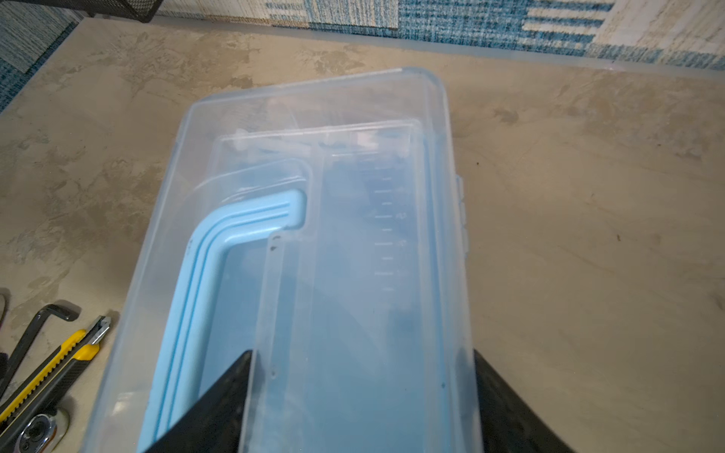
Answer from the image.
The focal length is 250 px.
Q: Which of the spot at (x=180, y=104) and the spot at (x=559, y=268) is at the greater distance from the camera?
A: The spot at (x=180, y=104) is further.
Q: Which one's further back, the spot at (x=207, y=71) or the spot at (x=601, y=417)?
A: I think the spot at (x=207, y=71).
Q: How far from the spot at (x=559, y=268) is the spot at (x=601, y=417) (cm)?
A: It comes to 9.0 centimetres.
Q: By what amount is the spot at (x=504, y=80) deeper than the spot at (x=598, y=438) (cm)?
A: Roughly 10.2 centimetres farther from the camera.
